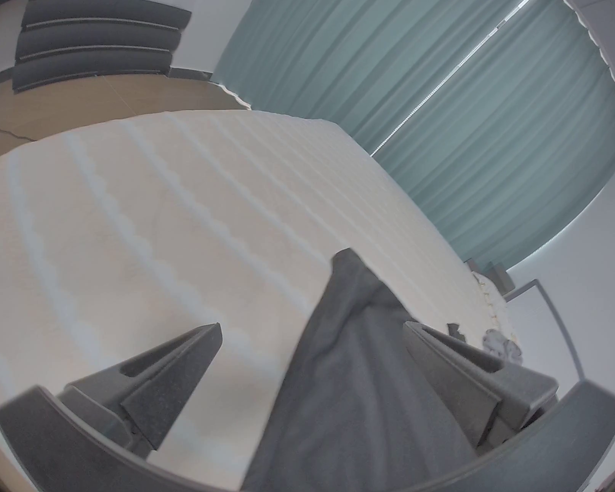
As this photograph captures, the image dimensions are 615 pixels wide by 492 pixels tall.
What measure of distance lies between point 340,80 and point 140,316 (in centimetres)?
166.0

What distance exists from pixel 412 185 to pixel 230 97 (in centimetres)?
184.5

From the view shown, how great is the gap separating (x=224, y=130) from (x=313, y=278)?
0.302 meters

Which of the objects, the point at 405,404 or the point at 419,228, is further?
the point at 419,228

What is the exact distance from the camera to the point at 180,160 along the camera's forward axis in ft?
0.699

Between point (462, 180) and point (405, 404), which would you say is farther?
point (462, 180)

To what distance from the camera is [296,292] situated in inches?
8.67

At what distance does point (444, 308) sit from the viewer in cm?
48.5

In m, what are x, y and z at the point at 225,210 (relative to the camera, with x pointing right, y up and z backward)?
(-0.097, 0.041, -0.222)

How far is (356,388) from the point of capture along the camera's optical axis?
18.5 cm

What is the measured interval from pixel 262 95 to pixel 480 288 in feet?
7.752

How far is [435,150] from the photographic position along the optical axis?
1156 millimetres

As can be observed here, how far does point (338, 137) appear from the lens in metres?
0.884

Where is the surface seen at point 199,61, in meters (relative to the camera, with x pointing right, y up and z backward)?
(-0.989, 1.635, -1.193)

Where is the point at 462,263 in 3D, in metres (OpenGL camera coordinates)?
(1.122, -0.148, -1.206)

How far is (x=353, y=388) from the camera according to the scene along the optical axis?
18.2cm

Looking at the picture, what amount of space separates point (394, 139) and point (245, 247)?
1443 millimetres

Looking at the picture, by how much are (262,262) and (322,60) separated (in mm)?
1651

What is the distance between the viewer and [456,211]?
1.325 metres

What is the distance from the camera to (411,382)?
234 mm

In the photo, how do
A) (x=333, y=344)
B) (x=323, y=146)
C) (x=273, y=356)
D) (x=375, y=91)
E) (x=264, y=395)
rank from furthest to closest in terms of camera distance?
1. (x=375, y=91)
2. (x=323, y=146)
3. (x=333, y=344)
4. (x=273, y=356)
5. (x=264, y=395)

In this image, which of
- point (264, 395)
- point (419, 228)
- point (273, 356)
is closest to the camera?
point (264, 395)
